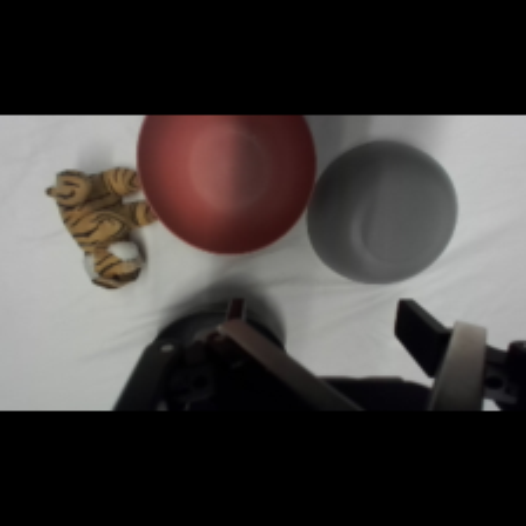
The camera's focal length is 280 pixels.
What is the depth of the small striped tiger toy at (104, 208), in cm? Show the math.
Actual size ≈ 11.5 cm
Edge pixels: (87, 174), (137, 272)
Size in the image = √((137 − 87)² + (272 − 174)²) = 110 px
Depth = focal length × actual size / size in the image = 280 × 11.5 / 110 = 29.3 cm
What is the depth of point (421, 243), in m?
0.297
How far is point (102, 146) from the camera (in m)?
0.318
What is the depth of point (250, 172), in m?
0.331
